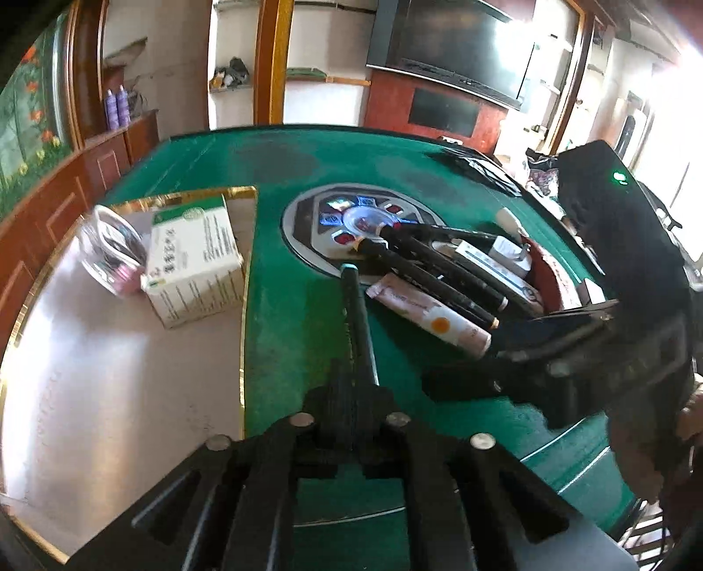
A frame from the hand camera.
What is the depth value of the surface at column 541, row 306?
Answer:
0.22 meters
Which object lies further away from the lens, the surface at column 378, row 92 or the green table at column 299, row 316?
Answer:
The surface at column 378, row 92
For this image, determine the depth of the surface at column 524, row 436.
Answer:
0.15 meters
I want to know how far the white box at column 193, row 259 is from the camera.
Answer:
0.16 meters
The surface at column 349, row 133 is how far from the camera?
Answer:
0.53 meters
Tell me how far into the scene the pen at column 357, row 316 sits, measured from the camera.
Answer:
0.18 meters
